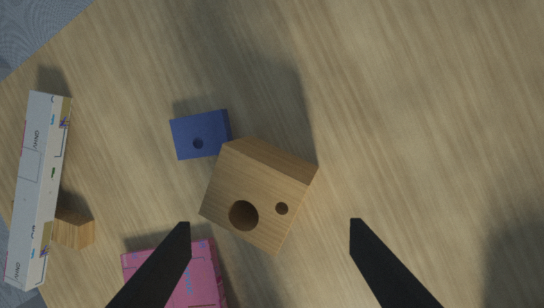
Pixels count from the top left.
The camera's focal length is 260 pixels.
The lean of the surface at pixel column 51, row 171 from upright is 0 degrees.
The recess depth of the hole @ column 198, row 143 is 0.6 centimeters.
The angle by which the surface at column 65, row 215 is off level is 90 degrees.
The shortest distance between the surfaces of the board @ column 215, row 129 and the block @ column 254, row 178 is 1.0 centimeters.
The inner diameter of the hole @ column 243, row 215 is 2.7 centimeters.
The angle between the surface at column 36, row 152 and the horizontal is 8 degrees.
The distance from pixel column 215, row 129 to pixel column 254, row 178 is 8.7 centimeters.
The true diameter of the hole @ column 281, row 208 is 1.1 centimeters.
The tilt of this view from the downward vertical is 19 degrees.
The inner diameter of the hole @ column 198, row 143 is 1.3 centimeters.
